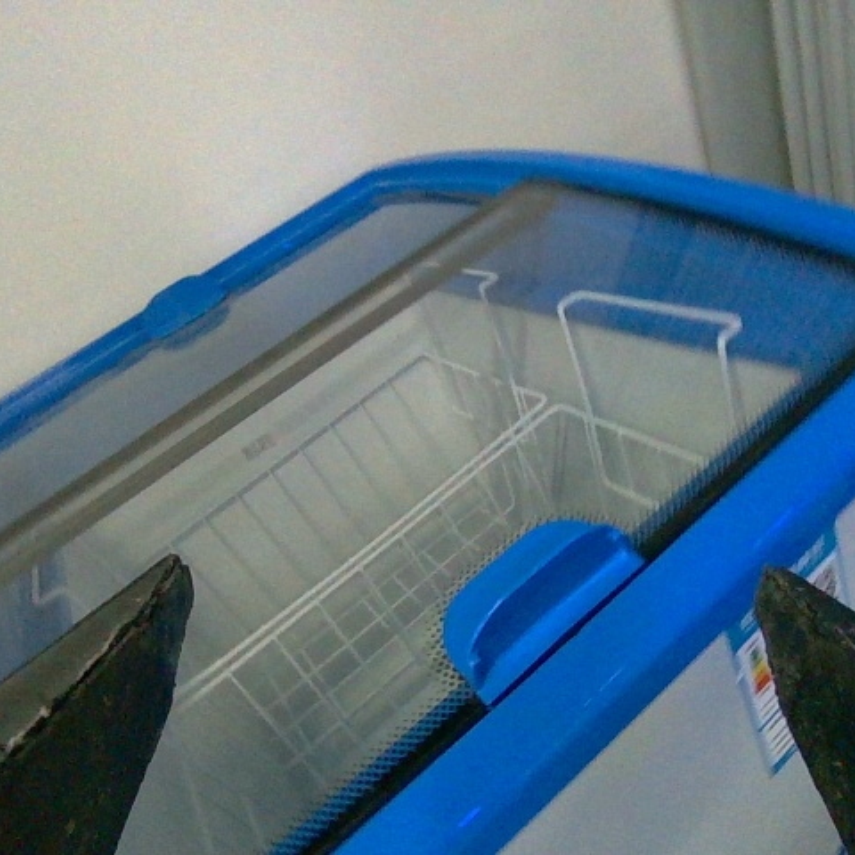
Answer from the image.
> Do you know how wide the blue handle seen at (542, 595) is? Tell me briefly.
It's about 3.6 cm across.
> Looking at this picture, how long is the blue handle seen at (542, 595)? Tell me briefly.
around 7.4 cm
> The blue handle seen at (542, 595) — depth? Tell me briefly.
The camera is 25.2 cm from the blue handle seen at (542, 595).
